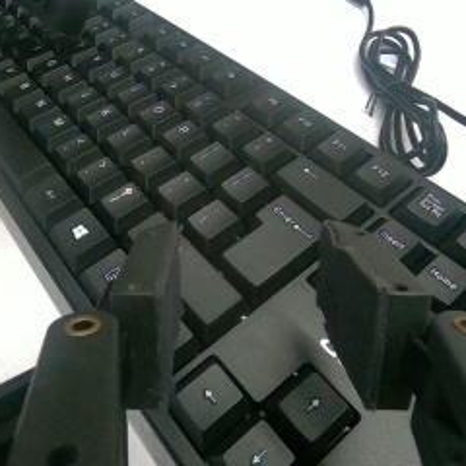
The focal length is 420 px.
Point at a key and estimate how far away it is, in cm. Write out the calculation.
Location: (191, 146)
Edge pixels: (170, 150), (200, 128)
Size in pixels = √((200 − 170)² + (150 − 128)²) = 37 px
Real size ≈ 1.6 cm
Depth = focal length × real size / size in pixels = 420 × 1.6 / 37 = 18.2 cm
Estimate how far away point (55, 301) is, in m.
0.152
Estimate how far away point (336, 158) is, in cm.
16.0
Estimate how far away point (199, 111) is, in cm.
18.1
